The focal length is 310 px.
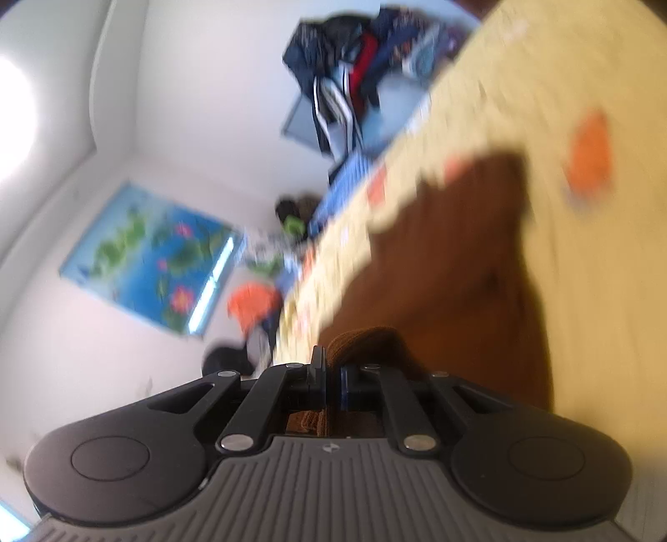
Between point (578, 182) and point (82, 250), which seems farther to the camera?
point (82, 250)

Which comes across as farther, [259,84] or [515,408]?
[259,84]

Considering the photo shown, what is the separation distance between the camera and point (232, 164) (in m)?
2.942

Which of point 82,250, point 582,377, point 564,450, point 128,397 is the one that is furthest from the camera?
point 82,250

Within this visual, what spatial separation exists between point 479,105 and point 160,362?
251.7 cm

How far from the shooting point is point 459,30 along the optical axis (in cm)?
141.3

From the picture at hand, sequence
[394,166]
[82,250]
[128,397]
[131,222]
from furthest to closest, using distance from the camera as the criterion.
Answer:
[131,222], [82,250], [128,397], [394,166]

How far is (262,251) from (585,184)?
8.983 feet

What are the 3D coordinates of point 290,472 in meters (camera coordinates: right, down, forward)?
(-0.007, 0.034, 0.048)

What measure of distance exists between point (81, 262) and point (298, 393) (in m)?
3.014

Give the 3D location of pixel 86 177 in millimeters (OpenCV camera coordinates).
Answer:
(-2395, -1005, 2252)

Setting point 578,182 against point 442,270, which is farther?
point 442,270

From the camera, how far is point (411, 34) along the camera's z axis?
4.636ft

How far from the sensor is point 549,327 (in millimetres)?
161

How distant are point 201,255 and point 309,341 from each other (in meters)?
2.349

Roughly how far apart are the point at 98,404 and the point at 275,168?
105.39 inches

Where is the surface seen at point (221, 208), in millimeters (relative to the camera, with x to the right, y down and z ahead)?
(-1120, -737, 3023)

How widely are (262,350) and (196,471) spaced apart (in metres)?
1.213

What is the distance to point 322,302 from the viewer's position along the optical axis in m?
0.705

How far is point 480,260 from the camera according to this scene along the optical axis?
251 millimetres

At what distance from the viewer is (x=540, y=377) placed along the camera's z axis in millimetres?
151

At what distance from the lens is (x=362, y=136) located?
1.852 meters

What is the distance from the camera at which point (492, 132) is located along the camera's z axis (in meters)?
0.292
